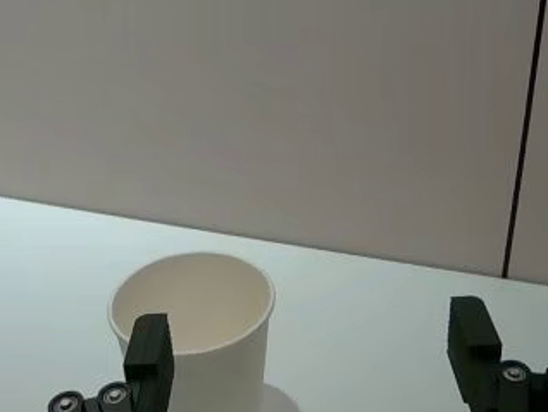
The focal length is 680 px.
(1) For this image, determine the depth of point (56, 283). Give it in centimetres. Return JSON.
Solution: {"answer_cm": 56.1}
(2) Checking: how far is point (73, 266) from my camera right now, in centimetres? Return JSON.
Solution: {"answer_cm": 57.9}
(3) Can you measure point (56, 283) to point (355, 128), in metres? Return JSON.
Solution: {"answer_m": 0.270}
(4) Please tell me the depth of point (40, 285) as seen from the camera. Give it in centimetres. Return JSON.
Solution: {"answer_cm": 55.9}
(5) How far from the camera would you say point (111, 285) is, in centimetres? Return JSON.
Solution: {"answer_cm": 55.5}
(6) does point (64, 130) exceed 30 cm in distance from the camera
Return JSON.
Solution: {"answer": true}
